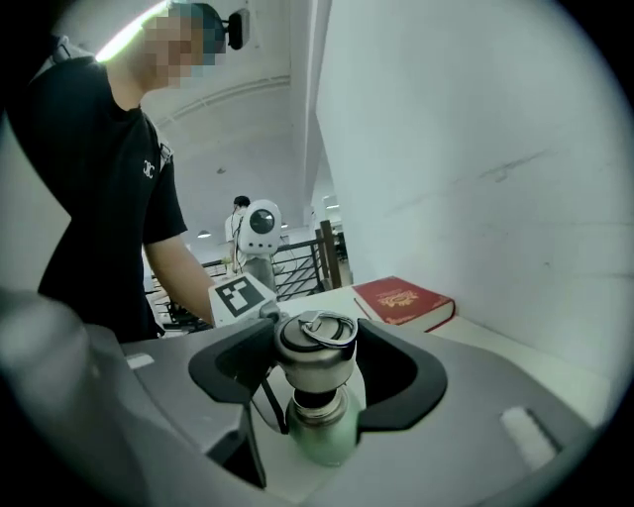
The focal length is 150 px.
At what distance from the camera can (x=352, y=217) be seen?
2.850 ft

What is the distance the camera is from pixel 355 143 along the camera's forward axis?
597mm

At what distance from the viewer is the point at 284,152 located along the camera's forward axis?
3.448m

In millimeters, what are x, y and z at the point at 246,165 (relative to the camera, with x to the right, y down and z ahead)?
(-1955, -2264, 3543)

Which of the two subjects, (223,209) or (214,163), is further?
(223,209)

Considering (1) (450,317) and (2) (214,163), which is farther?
(2) (214,163)

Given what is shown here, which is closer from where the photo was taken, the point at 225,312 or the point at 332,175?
the point at 225,312

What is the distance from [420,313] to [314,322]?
28.2cm

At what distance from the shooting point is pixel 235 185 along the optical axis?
399.4cm

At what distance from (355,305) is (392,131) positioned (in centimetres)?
56.4

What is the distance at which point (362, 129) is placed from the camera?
499mm

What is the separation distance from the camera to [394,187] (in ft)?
1.409

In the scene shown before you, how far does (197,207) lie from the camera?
3.948 m

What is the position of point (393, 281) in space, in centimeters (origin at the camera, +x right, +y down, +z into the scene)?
(26.1, 11.3, 47.5)

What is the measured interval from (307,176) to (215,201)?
3.321m

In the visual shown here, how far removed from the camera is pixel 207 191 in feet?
12.189

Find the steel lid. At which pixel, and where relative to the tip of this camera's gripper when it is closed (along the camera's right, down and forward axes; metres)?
[313,346], offset (0.004, 0.008, -0.022)

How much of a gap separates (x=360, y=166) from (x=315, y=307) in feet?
2.056
